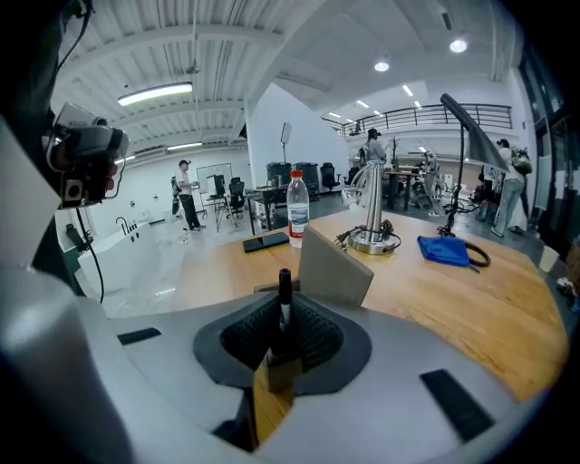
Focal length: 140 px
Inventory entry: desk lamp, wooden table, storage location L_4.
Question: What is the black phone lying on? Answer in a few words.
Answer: On the wooden table.

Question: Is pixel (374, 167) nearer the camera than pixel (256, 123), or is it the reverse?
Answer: Comparing pixel (374, 167) with pixel (256, 123), the nearer to the camera is pixel (374, 167).

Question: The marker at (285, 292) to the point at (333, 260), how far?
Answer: The 3D distance between the marker at (285, 292) and the point at (333, 260) comes to 44 millimetres.

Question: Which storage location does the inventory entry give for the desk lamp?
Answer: The entry gives the storage location as L_4.

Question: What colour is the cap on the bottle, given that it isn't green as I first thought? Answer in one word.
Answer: Red

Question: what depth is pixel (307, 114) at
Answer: Pixel (307, 114) appears at a camera distance of 3203 millimetres.

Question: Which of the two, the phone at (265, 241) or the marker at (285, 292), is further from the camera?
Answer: Between the phone at (265, 241) and the marker at (285, 292), the one lying at greater depth is the phone.

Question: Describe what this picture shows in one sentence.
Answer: A gripper holds a black-capped marker over a wooden table with a bottle, a lamp and a blue cloth item on it, while people stand in the large white room behind.

